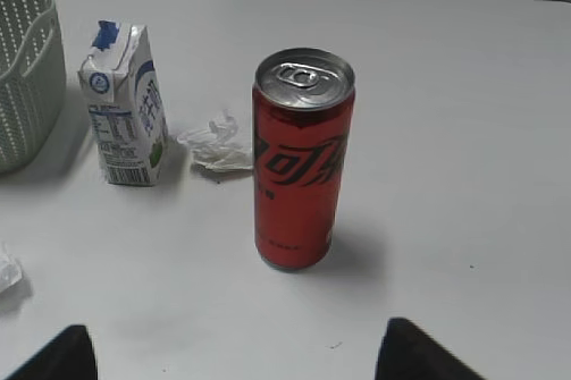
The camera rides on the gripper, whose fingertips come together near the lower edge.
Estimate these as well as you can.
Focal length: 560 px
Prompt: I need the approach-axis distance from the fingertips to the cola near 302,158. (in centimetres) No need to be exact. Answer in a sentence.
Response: Measured along the approach axis, the fingertips are short of the cola near 302,158 by 21cm.

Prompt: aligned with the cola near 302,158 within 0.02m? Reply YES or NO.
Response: NO

